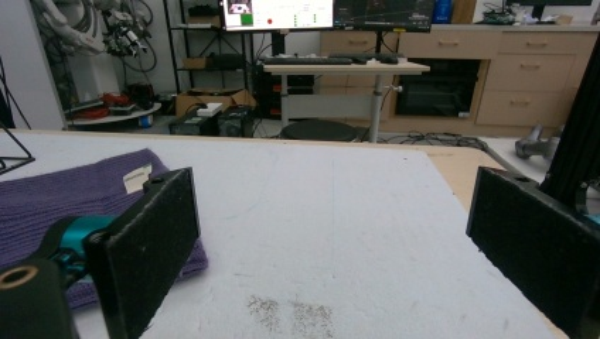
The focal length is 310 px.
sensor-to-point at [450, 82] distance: 248 centimetres.
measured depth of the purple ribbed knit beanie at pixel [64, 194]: 29 centimetres.
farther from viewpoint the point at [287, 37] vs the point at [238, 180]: The point at [287, 37].
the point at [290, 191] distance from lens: 32 centimetres.
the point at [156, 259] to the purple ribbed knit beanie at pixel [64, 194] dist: 28 centimetres.
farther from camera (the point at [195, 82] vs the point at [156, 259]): The point at [195, 82].
